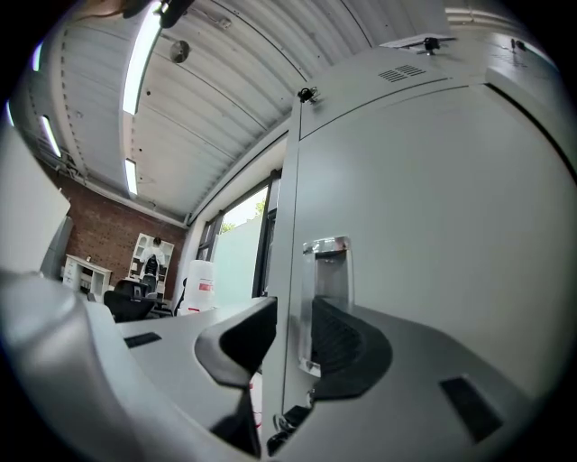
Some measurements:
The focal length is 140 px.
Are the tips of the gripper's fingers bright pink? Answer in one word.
No

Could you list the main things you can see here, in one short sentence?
I can see black-tipped gripper fingers, a large grey cabinet-like panel, a window, ceiling lights, a brick wall and white shelves.

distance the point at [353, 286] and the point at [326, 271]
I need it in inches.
1.0 inches.

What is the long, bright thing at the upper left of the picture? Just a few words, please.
A ceiling light

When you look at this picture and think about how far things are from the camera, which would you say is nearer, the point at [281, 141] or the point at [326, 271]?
The point at [326, 271].

